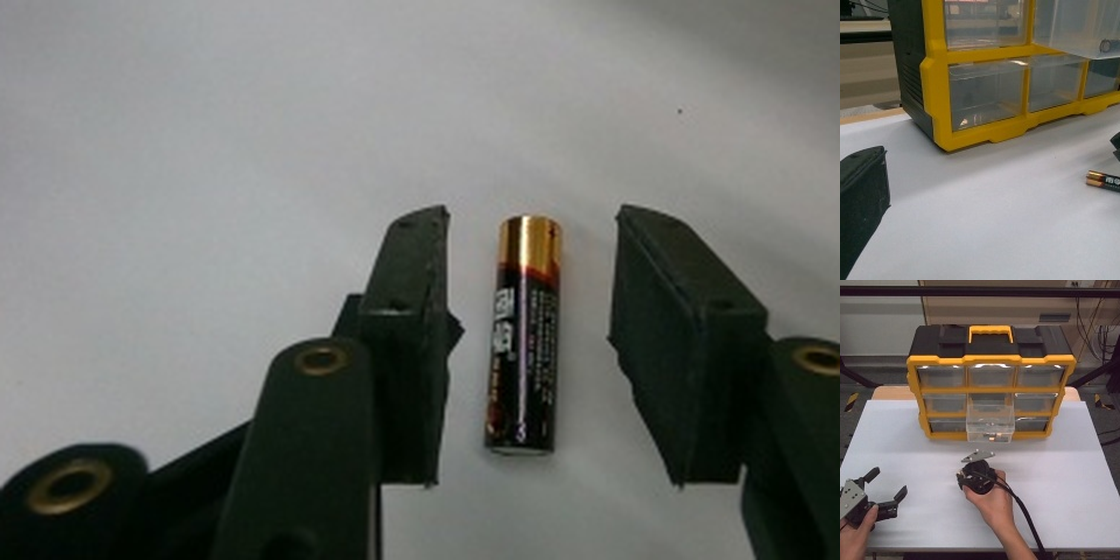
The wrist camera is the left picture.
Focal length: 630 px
(1) What is the depth value of the battery at (x=526, y=330)?
Solution: 0.129 meters
(2) I'm curious how wide the battery at (x=526, y=330) is.
Solution: 0.014 meters
(3) What's the real length of the battery at (x=526, y=330), longest dimension?
Solution: 0.049 meters
